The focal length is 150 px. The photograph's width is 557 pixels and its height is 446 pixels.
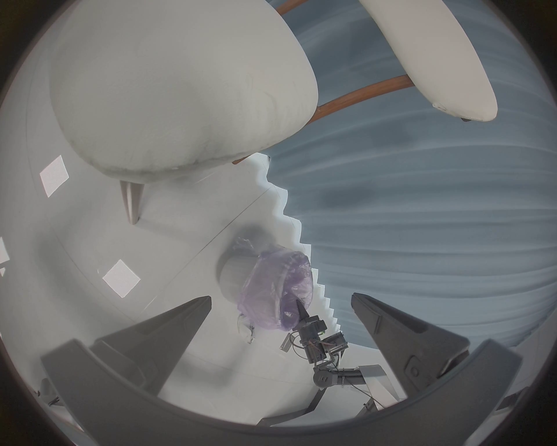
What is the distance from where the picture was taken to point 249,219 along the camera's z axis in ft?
2.158

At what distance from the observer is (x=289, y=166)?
2.026 ft

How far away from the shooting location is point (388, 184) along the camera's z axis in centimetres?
46.5

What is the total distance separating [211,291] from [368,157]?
27.82 inches

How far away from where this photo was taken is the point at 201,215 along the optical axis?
49.4 centimetres

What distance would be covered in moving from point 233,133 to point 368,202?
563 millimetres

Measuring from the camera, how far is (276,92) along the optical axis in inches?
4.37

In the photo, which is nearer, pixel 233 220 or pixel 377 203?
pixel 377 203

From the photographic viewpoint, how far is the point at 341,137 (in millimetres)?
458

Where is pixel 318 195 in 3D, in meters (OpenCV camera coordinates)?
(0.185, -0.130, 0.671)

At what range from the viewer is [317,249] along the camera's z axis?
2.989 feet

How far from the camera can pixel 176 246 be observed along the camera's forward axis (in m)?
0.426

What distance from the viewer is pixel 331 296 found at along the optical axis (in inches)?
44.19

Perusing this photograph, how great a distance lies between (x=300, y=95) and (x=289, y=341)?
114.2cm

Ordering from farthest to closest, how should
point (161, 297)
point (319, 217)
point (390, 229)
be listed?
point (319, 217) > point (390, 229) > point (161, 297)

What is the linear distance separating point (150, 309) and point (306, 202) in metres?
0.742

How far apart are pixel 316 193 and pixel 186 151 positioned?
65.8cm

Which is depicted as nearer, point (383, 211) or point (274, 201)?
point (383, 211)

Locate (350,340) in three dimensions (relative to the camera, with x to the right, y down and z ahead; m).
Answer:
(0.962, 1.532, 1.543)

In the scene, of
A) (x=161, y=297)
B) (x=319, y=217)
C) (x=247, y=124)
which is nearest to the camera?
(x=247, y=124)

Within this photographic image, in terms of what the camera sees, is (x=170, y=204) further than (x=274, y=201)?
No

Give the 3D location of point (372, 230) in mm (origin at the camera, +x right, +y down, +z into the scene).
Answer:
(427, 29, 606)

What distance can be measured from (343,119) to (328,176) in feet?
0.739
